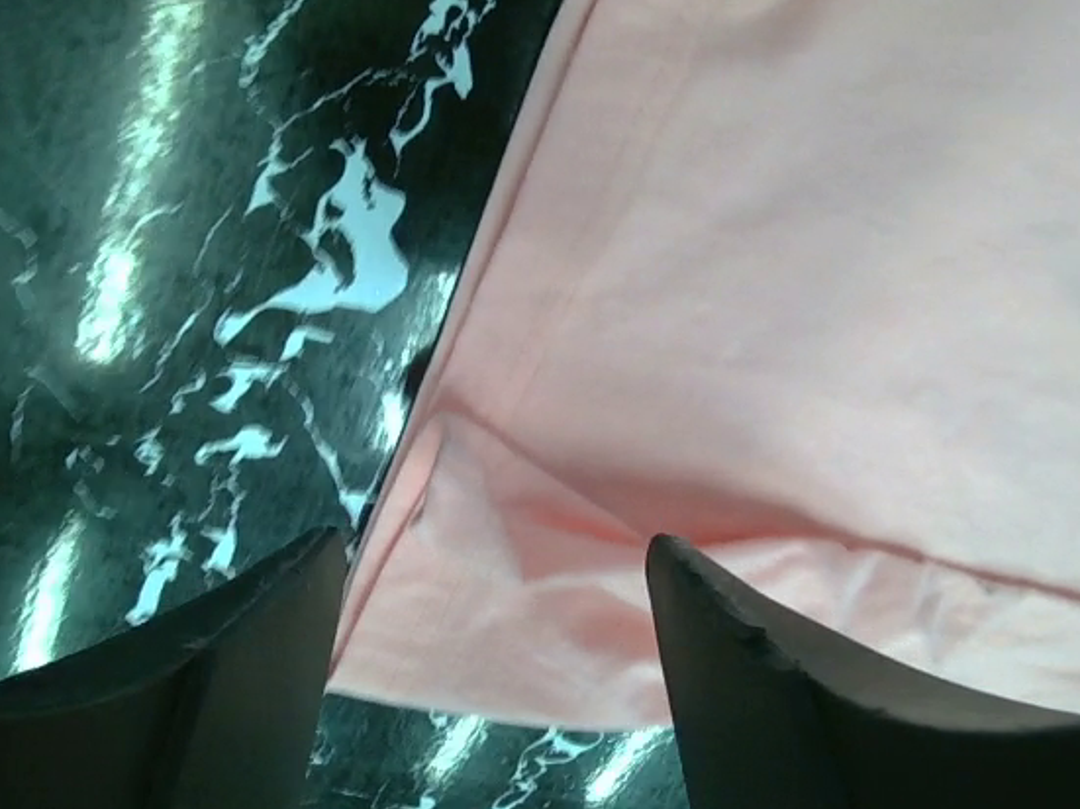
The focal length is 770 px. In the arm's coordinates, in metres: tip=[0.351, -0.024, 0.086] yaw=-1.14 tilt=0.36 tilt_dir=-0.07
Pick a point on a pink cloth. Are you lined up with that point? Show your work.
Pink cloth: at (790, 314)
Where the gripper would land: (454, 394)
Gap right in the picture: about 0.091 m
Gap up in the picture: about 0.019 m
Picture right, in the arm's axes = (cos(yaw), sin(yaw)) = (cos(-1.14), sin(-1.14)) = (0.418, -0.909)
Picture up, in the arm's axes = (-sin(yaw), cos(yaw)) = (0.909, 0.418)
Move = gap right * picture right + gap up * picture up = 0.091 * (0.418, -0.909) + 0.019 * (0.909, 0.418) = (0.055, -0.075) m
Target = tip + move = (0.351, -0.024) + (0.055, -0.075) = (0.406, -0.099) m
Distance to move = sqrt(0.055^2 + (-0.075)^2) = 0.093 m
Lined up (within 0.02 m)? 0.093 >= 0.02, so no
